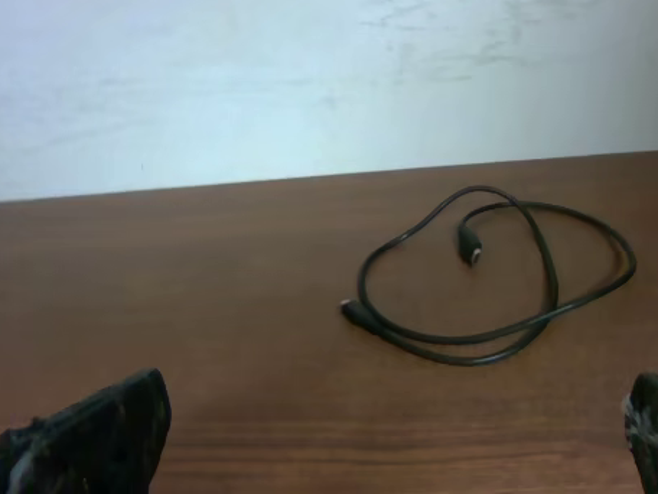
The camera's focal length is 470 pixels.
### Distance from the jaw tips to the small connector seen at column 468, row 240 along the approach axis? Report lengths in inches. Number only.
13

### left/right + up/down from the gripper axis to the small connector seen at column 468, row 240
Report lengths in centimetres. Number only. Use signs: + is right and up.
6, -12

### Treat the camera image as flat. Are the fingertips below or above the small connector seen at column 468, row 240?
below

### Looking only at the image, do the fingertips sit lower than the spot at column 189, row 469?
no

